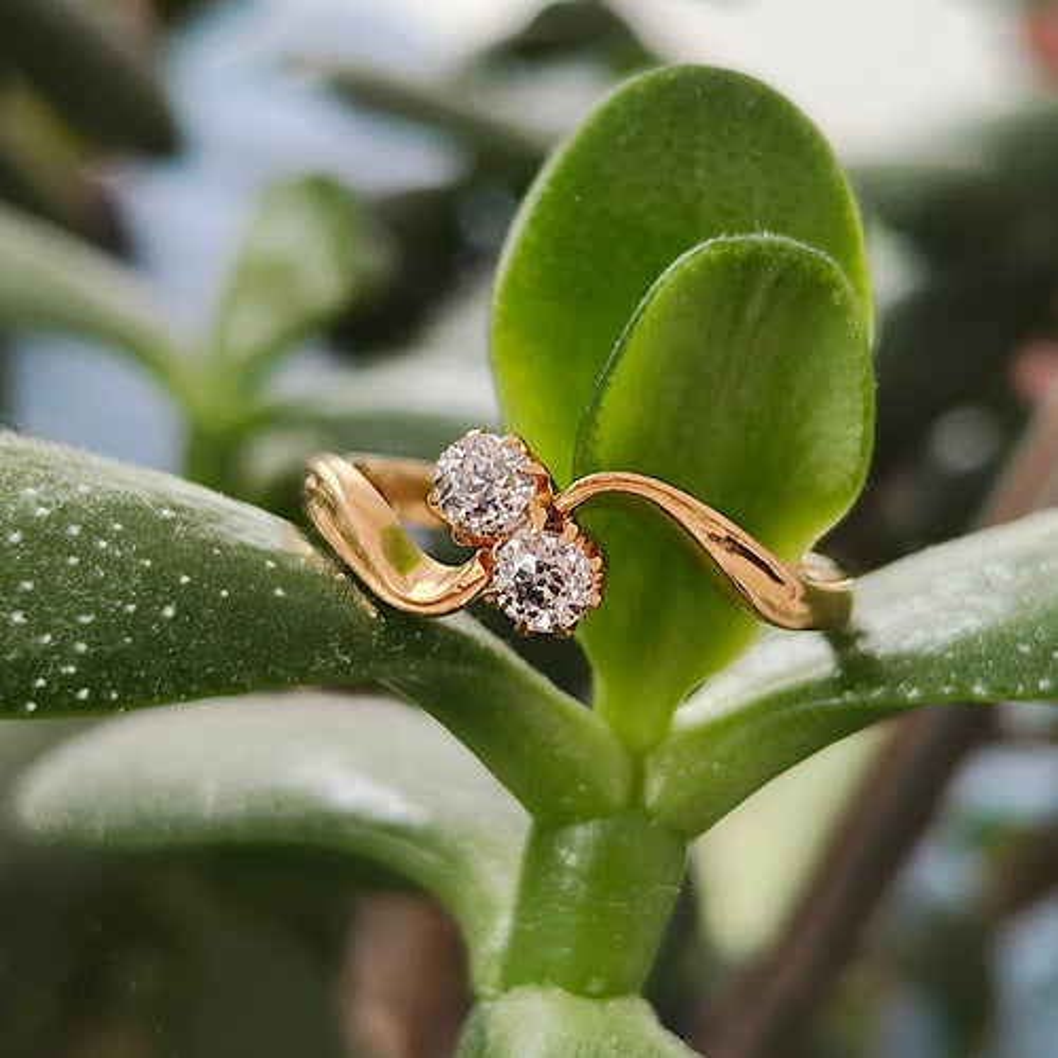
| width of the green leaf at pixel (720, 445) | 1.0 cm |
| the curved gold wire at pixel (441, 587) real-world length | 1.9 cm |
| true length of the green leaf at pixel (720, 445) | 1.8 cm |
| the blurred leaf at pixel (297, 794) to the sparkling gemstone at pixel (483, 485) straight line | 1.6 cm |
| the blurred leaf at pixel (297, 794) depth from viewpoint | 8.8 cm |
